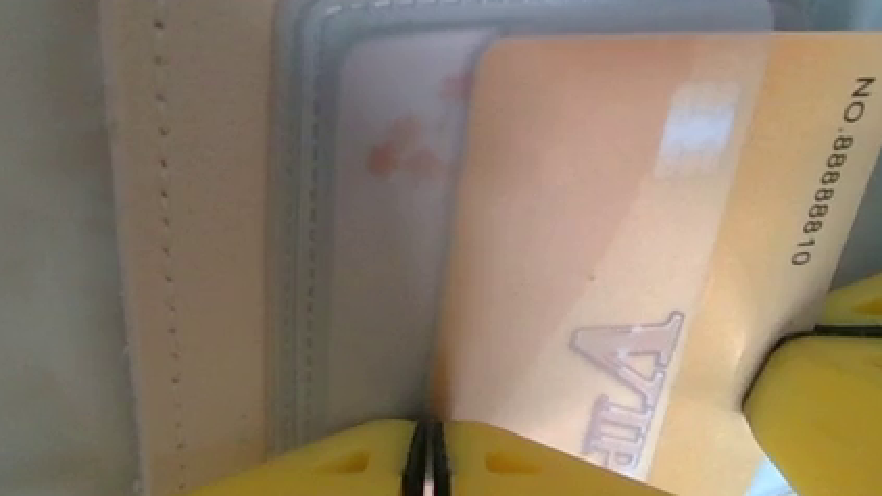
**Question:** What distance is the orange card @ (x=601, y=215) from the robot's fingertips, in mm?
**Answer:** 35 mm.

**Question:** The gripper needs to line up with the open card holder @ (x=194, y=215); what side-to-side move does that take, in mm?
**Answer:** 21 mm left.

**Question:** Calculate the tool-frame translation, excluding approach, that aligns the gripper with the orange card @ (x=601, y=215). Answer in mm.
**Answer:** 18 mm right, then 29 mm up.

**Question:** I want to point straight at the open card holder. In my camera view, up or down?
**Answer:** Up.

